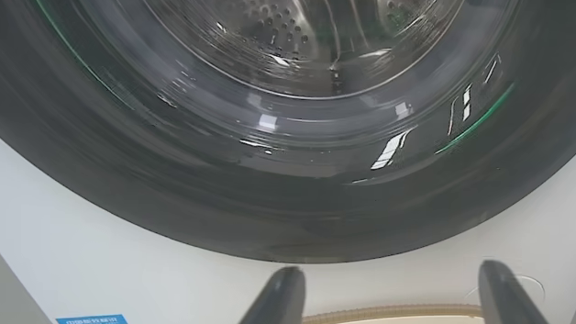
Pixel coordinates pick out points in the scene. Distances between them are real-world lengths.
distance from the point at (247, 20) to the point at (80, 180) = 16.9 cm
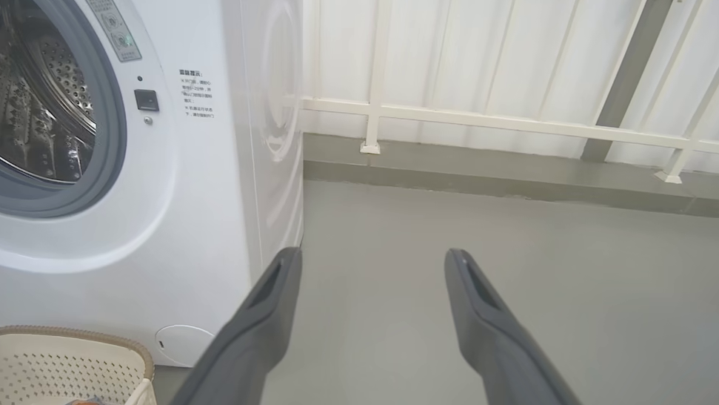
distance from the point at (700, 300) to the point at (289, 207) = 100.7 cm
